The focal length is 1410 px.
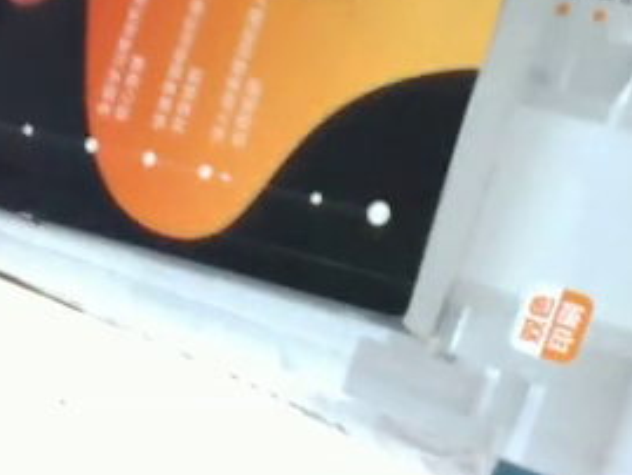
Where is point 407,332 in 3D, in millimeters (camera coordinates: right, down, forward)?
(19, 19, 286)

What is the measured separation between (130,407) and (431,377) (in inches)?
4.37

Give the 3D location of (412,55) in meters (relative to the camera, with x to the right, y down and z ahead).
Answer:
(0.020, -0.038, 0.293)

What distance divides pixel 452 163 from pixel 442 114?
11 millimetres

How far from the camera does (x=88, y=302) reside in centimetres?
32.9

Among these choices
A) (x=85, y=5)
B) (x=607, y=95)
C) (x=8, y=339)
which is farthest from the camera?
(x=8, y=339)

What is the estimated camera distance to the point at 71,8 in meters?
0.34

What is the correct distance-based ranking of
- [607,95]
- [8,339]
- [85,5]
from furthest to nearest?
[8,339] > [85,5] > [607,95]

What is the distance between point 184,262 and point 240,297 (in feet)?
0.06

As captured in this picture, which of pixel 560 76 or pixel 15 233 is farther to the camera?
pixel 15 233

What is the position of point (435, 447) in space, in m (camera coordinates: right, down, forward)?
(0.024, 0.042, 0.282)

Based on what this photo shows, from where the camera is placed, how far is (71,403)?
375mm

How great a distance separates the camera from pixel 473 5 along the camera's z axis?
0.29 metres

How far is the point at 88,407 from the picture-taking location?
37.2 cm

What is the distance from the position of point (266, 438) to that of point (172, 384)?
0.03 meters

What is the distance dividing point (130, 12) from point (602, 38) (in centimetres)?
11.2

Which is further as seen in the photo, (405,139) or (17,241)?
(17,241)

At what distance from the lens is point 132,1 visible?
1.088 ft

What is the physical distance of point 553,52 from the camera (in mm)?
287

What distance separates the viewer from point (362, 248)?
0.29 metres

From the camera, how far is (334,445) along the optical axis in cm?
33.7

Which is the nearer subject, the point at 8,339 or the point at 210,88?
the point at 210,88

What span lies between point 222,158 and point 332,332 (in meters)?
0.05
